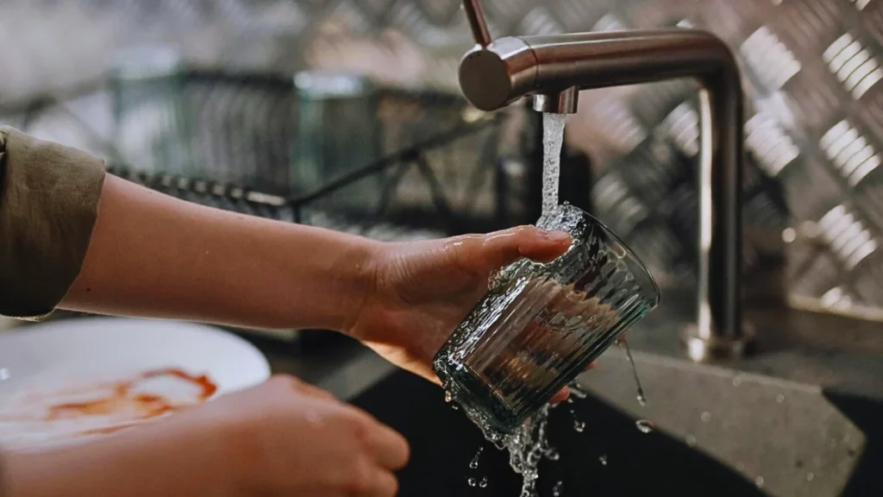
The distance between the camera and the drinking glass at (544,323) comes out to 591 millimetres.
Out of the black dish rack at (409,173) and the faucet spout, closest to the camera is the faucet spout.
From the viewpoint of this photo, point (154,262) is 642 millimetres away.
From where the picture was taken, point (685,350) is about 790 millimetres away.
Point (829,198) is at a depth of 808 millimetres.
